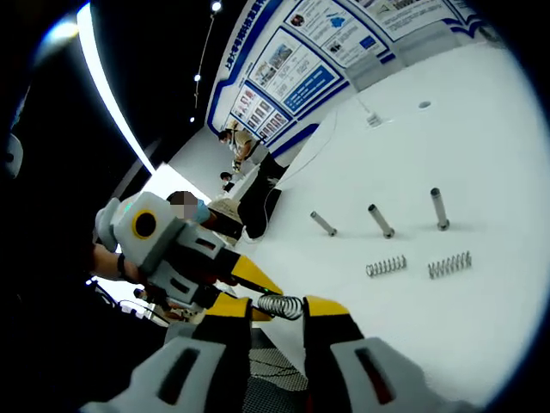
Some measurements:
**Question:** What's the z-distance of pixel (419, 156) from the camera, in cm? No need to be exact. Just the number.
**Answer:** 24

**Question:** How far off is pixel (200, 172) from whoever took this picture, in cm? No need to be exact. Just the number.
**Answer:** 434

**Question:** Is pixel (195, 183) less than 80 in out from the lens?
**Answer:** No.

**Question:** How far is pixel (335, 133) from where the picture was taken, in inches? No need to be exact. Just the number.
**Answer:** 26

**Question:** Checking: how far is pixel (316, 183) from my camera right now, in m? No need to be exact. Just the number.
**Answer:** 0.51

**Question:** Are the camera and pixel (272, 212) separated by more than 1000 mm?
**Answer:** No.

